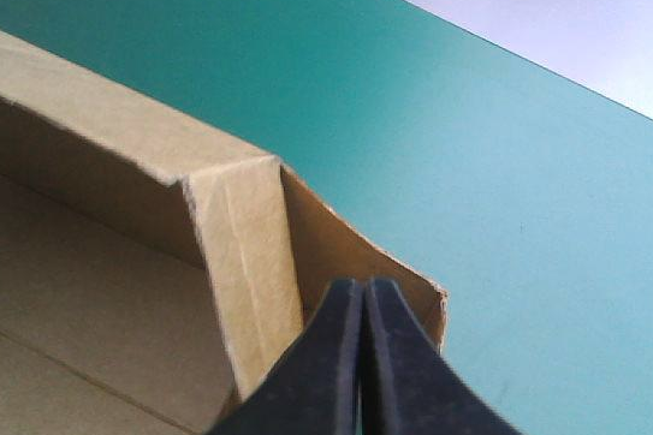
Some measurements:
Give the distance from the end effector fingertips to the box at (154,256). Approximately 37.8 cm
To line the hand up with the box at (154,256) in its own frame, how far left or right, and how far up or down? 15.8 cm left and 15.7 cm down
